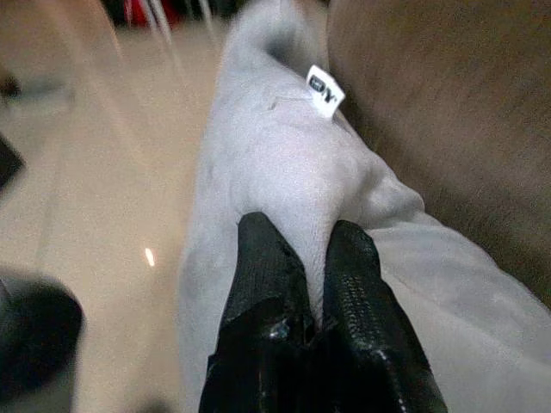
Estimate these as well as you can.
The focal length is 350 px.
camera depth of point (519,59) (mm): 158
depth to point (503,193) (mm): 146
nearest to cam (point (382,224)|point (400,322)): point (400,322)
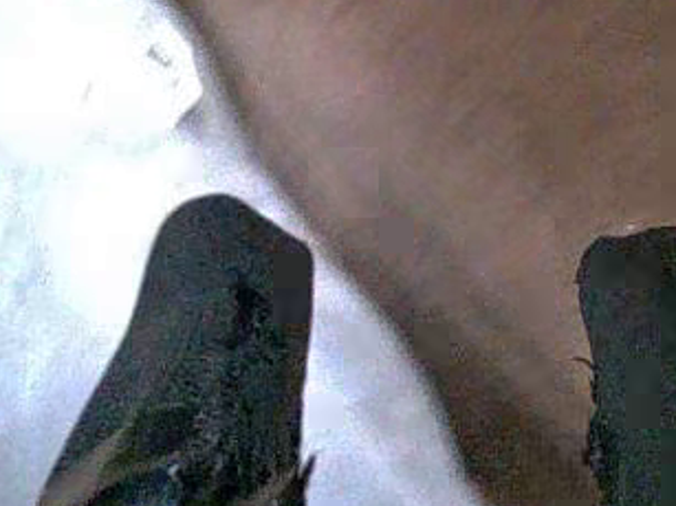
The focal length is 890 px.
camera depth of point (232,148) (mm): 257
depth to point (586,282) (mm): 103
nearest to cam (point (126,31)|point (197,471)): point (197,471)
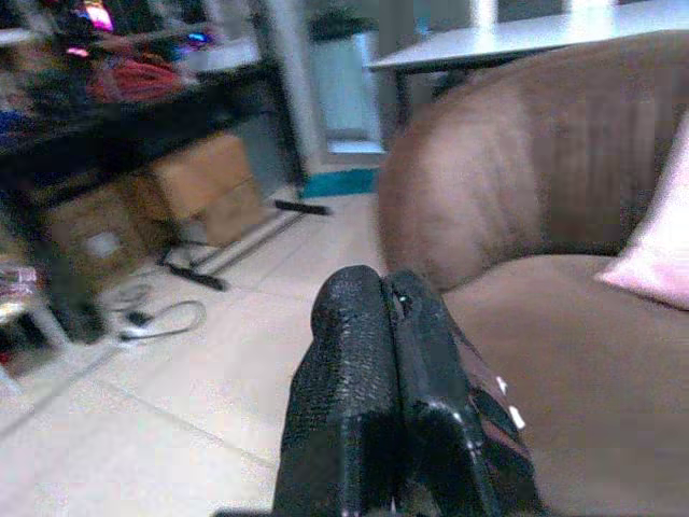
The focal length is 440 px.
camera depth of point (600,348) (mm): 605
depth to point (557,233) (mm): 849
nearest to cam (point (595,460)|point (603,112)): point (595,460)
